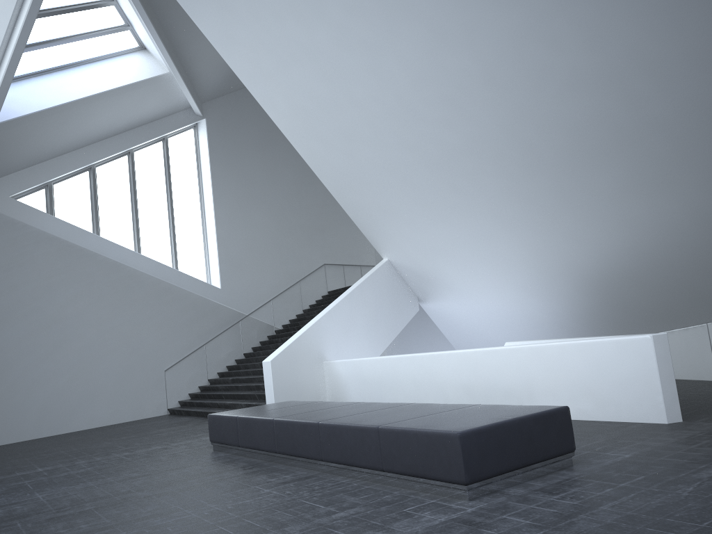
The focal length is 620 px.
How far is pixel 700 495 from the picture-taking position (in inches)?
179

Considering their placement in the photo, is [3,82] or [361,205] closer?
[3,82]

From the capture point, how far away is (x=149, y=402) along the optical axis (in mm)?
17667

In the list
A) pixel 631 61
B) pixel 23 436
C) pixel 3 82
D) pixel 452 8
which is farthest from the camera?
pixel 23 436

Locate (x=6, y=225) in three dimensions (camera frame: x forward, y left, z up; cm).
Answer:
(1548, 877, 104)

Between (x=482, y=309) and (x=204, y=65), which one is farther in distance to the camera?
(x=204, y=65)

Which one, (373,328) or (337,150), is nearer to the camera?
(337,150)

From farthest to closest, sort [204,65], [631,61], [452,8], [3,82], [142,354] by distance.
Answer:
[204,65], [142,354], [3,82], [452,8], [631,61]

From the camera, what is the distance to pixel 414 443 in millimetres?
5627

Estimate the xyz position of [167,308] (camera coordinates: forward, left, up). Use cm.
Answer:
(1864, 569, -125)

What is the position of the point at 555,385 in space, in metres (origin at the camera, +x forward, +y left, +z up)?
(8.87, -2.87, -1.70)

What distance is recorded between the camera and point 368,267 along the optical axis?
26556 mm

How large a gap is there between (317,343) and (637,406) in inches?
303

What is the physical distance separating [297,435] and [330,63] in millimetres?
6794

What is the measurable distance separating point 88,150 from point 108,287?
3950 mm

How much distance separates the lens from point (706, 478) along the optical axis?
4.99 metres

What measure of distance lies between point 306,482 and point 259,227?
1619 cm

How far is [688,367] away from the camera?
38.7 ft

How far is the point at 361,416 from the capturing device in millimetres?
7045

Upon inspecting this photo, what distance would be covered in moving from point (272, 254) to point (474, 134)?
42.8 feet

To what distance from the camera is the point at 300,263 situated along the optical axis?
23.4m

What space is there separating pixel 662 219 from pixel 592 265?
236cm

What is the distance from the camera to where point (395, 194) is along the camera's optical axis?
14.0 metres
